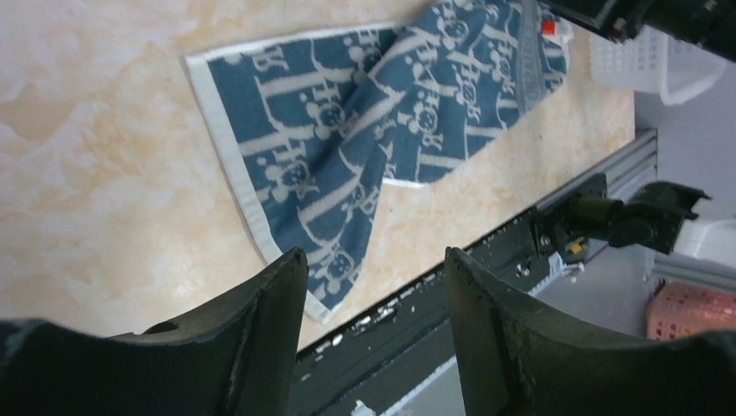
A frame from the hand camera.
### Quick one: depth of the surface at <441, 329>?
approx. 440 millimetres

### Quick one: depth of the surface at <639, 104>?
approx. 708 millimetres

### Quick one: depth of the surface at <684, 36>?
approx. 342 millimetres

